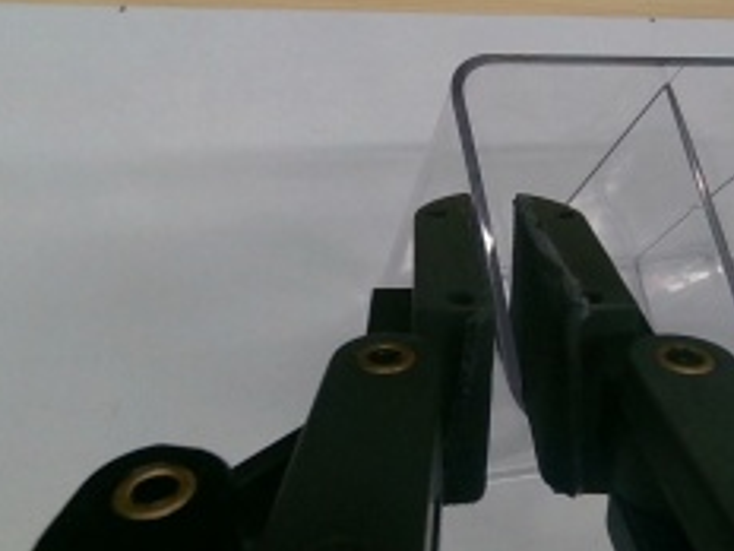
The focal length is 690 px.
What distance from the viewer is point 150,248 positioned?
0.200 metres

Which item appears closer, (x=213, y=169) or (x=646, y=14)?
(x=213, y=169)

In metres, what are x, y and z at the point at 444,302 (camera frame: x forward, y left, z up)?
(0.085, -0.010, -0.003)

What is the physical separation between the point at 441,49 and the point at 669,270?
0.111 metres

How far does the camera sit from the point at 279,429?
0.606 ft

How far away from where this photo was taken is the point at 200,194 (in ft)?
0.685

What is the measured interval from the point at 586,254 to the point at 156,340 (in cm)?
13.2

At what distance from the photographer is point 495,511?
18.2 centimetres

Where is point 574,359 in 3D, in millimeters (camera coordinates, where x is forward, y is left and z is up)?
(83, -26, -10)

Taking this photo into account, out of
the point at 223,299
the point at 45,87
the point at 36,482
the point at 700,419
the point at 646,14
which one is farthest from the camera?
the point at 646,14

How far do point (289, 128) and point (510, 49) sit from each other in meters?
0.091

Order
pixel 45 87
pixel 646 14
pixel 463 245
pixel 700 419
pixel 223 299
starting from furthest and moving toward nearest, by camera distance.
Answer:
pixel 646 14 → pixel 45 87 → pixel 223 299 → pixel 463 245 → pixel 700 419

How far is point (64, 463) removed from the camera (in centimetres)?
17.6

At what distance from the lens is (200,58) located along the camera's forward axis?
22.8 cm

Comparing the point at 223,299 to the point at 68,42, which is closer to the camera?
the point at 223,299

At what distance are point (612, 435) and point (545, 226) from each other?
3.3cm

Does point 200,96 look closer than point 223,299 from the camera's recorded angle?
No

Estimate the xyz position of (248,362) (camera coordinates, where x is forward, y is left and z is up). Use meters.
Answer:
(0.191, 0.031, -0.023)

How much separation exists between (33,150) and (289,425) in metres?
0.109

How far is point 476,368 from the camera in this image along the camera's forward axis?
0.278 feet

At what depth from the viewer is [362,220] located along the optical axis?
0.694ft

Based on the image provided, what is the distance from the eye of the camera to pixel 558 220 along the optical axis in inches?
3.98

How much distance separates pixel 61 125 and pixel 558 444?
7.18 inches
